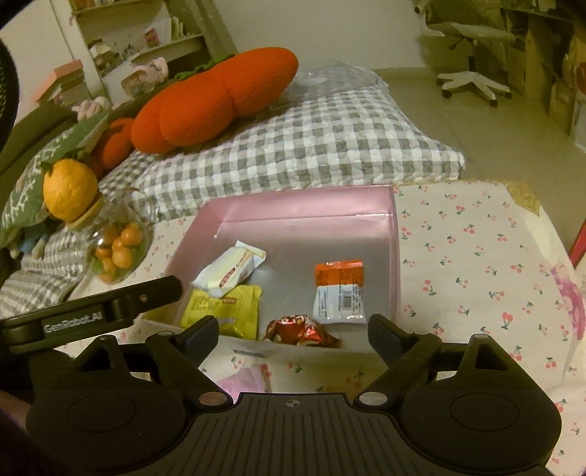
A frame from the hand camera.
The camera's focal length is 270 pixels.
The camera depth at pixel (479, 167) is 88 centimetres.
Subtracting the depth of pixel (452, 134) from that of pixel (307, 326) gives -83 centimetres.
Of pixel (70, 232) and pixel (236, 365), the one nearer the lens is pixel (236, 365).
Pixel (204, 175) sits 42 centimetres from the camera.
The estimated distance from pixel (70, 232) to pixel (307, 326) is 54 centimetres.
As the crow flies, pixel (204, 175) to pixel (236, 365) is 31 centimetres.
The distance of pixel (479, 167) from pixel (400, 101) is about 78 centimetres.
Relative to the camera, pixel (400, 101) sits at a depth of 139 centimetres.
